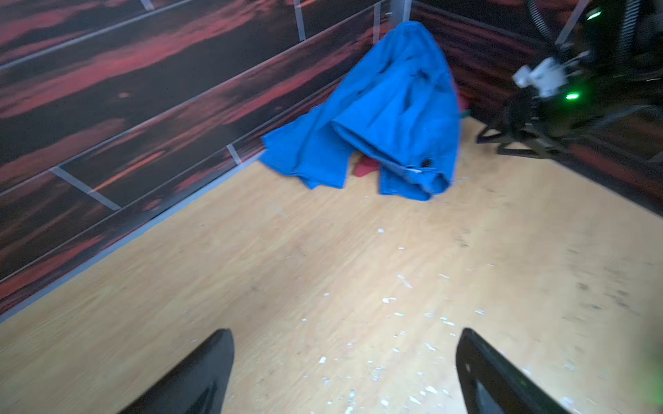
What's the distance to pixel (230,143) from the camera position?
It's roughly 18.9in from the lens.

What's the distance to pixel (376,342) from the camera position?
It's roughly 12.7in from the lens.

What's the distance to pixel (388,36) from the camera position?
It's roughly 21.1in from the lens.

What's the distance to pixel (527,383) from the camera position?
It's roughly 2.6in from the lens.

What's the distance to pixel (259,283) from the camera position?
It's roughly 14.8in from the lens.

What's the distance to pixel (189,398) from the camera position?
It's roughly 2.7in from the lens.

